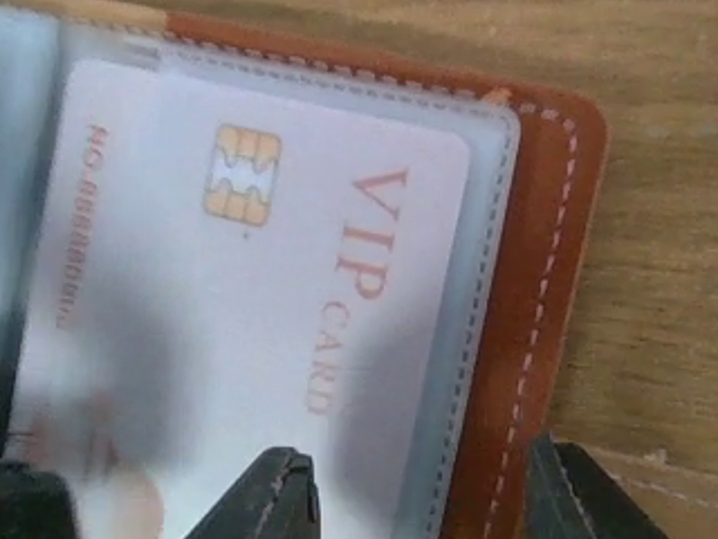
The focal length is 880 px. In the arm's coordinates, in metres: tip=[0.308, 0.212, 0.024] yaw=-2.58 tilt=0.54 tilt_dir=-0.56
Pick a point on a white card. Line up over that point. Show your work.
White card: at (243, 248)
Where the gripper would land: (443, 471)
Error right in the image: about -0.023 m
Error up in the image: about 0.027 m
Image right, in the arm's axes = (cos(yaw), sin(yaw)) = (cos(-2.58), sin(-2.58)) = (-0.846, -0.533)
Image up, in the arm's axes = (-sin(yaw), cos(yaw)) = (0.533, -0.846)
Move = error right * image right + error up * image up = -0.023 * (-0.846, -0.533) + 0.027 * (0.533, -0.846) = (0.034, -0.011) m
New position = tip + move = (0.308, 0.212) + (0.034, -0.011) = (0.342, 0.201) m
Length of the move = sqrt(0.034^2 + (-0.011)^2) = 0.036 m
Lined up to begin with (within 0.02 m)? 0.036 >= 0.02, so no
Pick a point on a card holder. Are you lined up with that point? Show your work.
Card holder: at (562, 129)
Where the gripper would land: (443, 471)
Error right in the image: about 0.015 m
Error up in the image: about 0.040 m
Image right, in the arm's axes = (cos(yaw), sin(yaw)) = (cos(-2.58), sin(-2.58)) = (-0.846, -0.533)
Image up, in the arm's axes = (-sin(yaw), cos(yaw)) = (0.533, -0.846)
Move = error right * image right + error up * image up = 0.015 * (-0.846, -0.533) + 0.040 * (0.533, -0.846) = (0.009, -0.042) m
New position = tip + move = (0.308, 0.212) + (0.009, -0.042) = (0.317, 0.170) m
Length of the move = sqrt(0.009^2 + (-0.042)^2) = 0.043 m
Lined up (within 0.02 m)? 0.043 >= 0.02, so no
